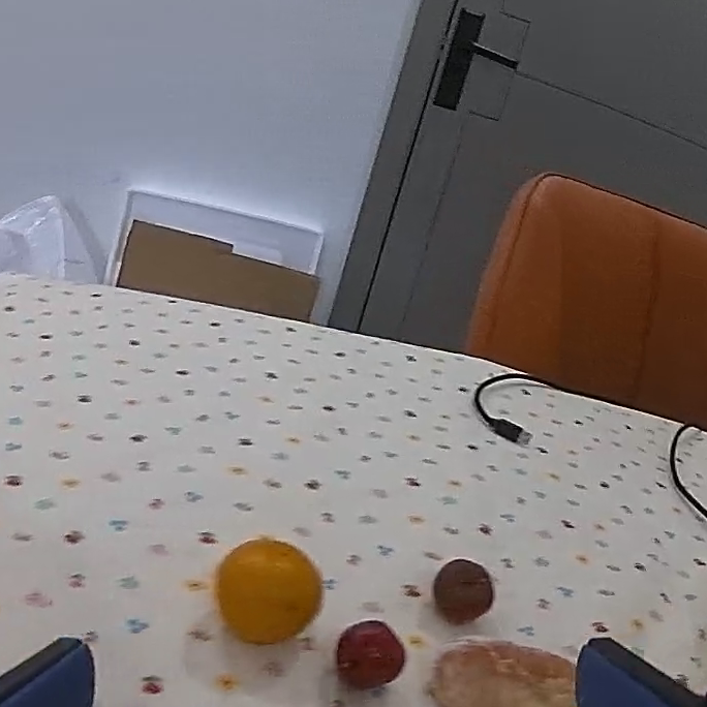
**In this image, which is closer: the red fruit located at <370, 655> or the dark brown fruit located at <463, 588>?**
red fruit

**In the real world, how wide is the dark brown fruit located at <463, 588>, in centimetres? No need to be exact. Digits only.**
3

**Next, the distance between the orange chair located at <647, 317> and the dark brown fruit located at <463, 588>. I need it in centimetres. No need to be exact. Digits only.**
54

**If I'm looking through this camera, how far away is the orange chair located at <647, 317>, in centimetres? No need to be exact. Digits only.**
74

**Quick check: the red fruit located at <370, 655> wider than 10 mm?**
Yes

